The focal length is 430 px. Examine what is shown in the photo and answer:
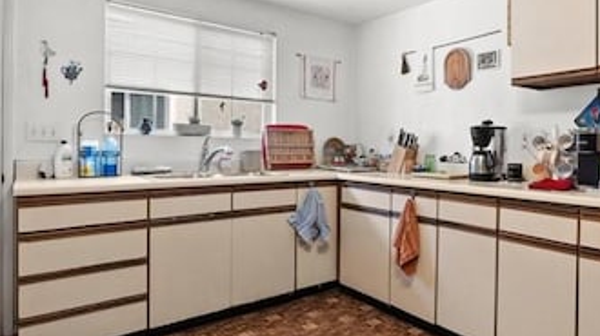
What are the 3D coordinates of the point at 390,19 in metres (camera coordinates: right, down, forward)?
(0.88, -1.41, 3.92)

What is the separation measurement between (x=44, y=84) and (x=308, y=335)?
2301 mm

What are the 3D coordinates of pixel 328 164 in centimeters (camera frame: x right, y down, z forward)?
(32, -5, 422)

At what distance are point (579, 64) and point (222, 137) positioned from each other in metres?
2.72

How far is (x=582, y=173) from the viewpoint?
83.9 inches

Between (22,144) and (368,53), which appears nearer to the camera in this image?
(22,144)

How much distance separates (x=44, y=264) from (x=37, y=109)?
107 cm

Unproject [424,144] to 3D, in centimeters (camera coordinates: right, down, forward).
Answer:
(110, -21, 357)

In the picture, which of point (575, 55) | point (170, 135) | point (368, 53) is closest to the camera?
point (575, 55)

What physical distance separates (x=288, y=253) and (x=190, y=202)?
829 millimetres

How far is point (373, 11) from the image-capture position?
12.7 ft

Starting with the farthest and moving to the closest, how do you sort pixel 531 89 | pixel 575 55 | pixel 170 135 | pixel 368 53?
pixel 368 53 → pixel 170 135 → pixel 531 89 → pixel 575 55

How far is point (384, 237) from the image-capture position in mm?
3012

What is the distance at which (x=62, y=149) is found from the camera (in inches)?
121

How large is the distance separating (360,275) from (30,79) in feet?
8.30

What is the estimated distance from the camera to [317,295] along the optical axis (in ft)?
11.3

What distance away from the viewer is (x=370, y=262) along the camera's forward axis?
315cm

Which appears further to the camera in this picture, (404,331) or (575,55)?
(404,331)

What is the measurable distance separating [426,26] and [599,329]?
8.68 feet

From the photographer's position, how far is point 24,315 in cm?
249

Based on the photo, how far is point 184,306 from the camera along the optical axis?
2914 mm

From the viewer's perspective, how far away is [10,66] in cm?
298

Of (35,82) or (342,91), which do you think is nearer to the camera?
(35,82)
